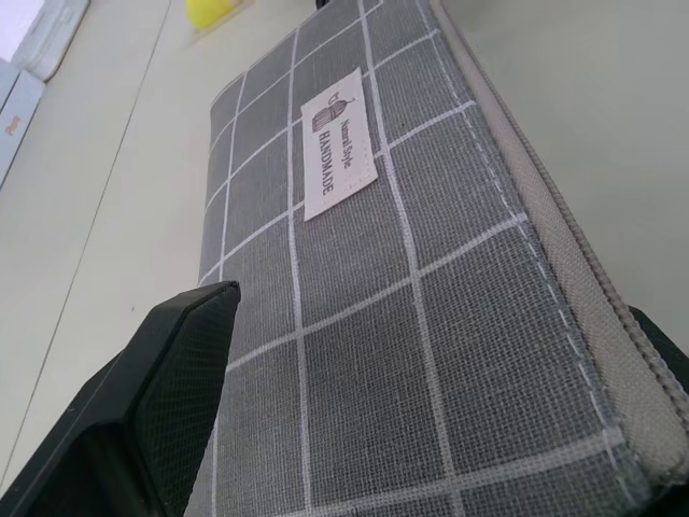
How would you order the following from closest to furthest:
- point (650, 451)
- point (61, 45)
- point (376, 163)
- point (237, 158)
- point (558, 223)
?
point (650, 451)
point (558, 223)
point (376, 163)
point (237, 158)
point (61, 45)

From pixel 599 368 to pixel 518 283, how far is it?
0.021 m

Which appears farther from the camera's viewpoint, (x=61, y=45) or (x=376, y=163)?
(x=61, y=45)

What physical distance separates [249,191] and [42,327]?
0.614 feet

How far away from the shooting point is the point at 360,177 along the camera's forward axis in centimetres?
12.1

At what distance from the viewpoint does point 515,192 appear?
0.297 ft

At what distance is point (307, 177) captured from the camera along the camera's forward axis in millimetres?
136

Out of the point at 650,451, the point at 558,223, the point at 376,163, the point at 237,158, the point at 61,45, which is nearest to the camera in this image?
the point at 650,451

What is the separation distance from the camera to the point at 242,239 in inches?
5.66

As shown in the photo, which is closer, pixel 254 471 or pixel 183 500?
pixel 183 500

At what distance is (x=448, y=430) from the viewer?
79 mm

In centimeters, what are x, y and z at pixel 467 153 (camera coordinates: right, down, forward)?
(2.9, -2.6, 10.2)

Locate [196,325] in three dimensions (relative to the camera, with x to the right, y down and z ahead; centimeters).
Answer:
(-2.8, 1.2, 7.9)

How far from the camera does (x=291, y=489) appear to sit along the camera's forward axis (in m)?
0.094

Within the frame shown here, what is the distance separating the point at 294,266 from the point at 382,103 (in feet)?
0.185

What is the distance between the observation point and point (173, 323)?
73 mm

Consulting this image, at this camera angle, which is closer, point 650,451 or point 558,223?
point 650,451

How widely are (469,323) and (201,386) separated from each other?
0.175 feet

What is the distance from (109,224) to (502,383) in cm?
25.7

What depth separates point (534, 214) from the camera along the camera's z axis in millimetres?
86

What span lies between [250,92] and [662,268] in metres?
0.171

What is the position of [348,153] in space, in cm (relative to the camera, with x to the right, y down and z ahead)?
(0.1, -3.3, 12.9)

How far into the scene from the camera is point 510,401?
0.243 feet
